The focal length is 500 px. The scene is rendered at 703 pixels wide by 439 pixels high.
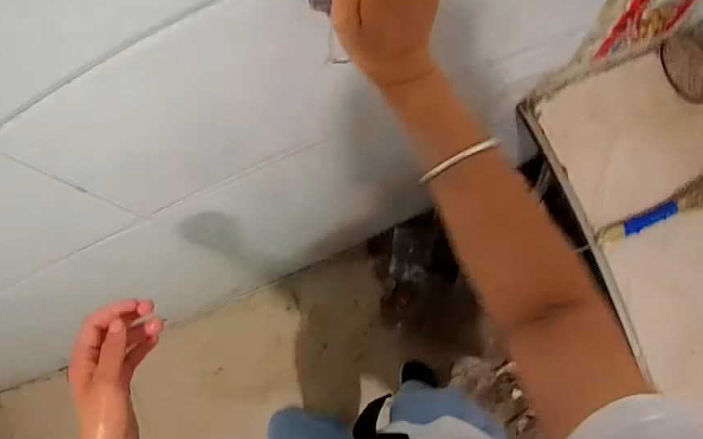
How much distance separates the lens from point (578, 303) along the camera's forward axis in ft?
1.056

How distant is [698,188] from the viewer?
0.734 metres

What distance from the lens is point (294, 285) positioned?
149.5 centimetres

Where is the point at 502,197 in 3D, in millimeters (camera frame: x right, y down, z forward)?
(101, -15, 326)

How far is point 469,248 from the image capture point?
13.69 inches

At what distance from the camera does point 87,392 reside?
1.102ft

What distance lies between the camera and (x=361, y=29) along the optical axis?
30.8cm

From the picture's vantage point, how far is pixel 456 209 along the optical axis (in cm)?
35.0

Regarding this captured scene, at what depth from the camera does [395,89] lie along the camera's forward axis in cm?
34.0

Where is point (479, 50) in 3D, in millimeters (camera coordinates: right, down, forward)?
(154, -197, 556)

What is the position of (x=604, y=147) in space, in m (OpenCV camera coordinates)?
(0.436, -0.122, 0.776)

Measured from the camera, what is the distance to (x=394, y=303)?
144.7 centimetres
